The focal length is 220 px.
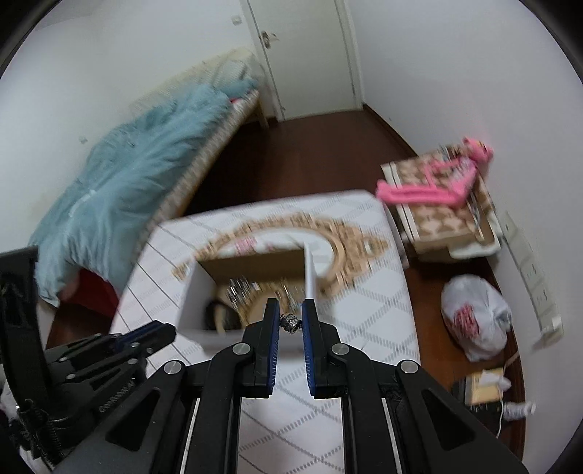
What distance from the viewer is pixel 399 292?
0.951 feet

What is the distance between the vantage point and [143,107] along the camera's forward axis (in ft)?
5.784

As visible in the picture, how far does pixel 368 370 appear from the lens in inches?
2.49

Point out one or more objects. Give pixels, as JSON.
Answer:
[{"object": "silver chain necklace", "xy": [290, 323]}]

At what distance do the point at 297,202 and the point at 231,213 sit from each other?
152mm

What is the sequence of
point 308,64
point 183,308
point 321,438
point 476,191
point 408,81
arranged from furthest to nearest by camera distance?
point 308,64, point 408,81, point 476,191, point 183,308, point 321,438

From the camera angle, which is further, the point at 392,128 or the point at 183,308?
the point at 392,128

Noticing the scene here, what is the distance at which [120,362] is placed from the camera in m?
0.105

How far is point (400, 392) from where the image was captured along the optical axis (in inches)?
2.15

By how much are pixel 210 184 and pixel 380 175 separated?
118.3cm

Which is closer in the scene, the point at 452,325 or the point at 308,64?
the point at 452,325

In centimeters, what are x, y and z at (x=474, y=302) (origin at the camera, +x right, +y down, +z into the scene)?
(53.8, 15.9, 47.7)

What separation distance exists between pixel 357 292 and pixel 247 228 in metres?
0.254

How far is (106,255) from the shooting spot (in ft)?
1.318

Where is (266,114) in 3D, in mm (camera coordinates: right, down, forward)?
(-245, -1427, 2090)

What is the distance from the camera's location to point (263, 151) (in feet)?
5.643

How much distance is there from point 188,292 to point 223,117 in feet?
3.676

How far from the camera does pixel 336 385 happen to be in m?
0.063
